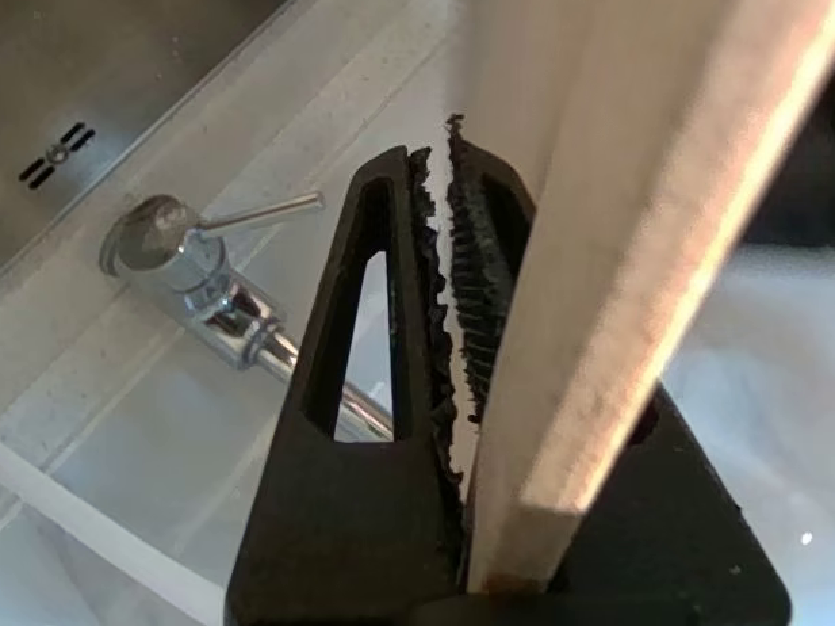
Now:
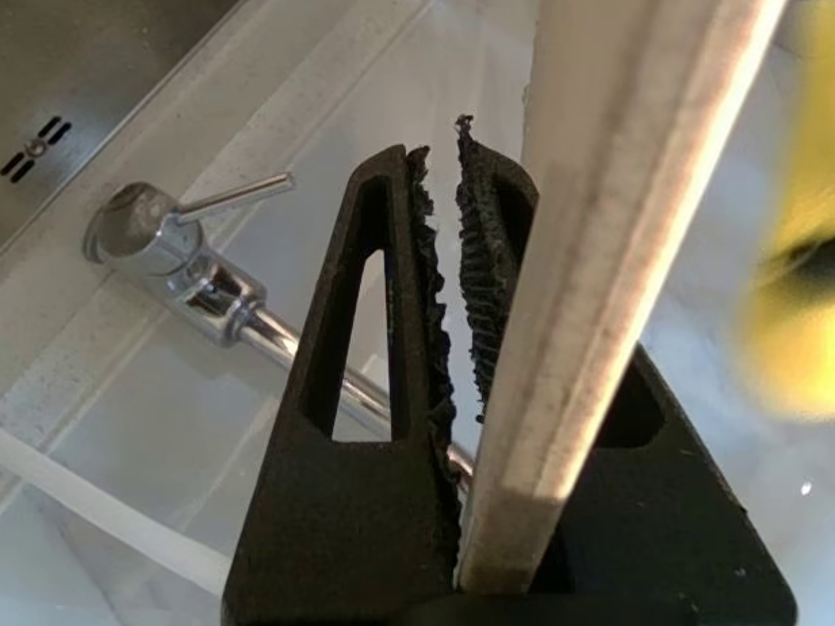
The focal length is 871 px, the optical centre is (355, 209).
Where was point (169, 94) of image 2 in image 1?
[197, 105]
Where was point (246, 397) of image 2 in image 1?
[253, 421]
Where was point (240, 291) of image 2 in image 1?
[259, 313]
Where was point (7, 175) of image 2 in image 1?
[26, 181]
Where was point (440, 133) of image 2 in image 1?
hidden
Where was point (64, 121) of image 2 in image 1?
[87, 128]
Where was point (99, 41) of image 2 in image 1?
[127, 48]
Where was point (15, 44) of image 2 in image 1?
[41, 46]
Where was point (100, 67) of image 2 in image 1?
[127, 74]
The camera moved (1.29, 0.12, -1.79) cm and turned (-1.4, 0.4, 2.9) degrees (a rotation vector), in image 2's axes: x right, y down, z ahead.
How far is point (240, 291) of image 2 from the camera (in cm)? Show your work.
Match in image 1: (259, 313)
Lens distortion: small
Without the rotation = (259, 313) rotated by (1.4, -0.4, -2.9) degrees = (258, 296)
Shift in x = 258 - 240 = 18 px
Pixels from centre = 258 - 355 = -97 px
Depth = (focal length · move right - pixels from centre · move ahead) / shift = (871 · 1.29 - (-97) · (-1.79)) / 18 = (1123.59 - 173.63) / 18 = 949.96 / 18 = 52.8 cm
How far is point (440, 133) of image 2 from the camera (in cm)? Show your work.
Match in image 1: hidden, so can't triangulate
Depth by eye ≈ 65.0 cm
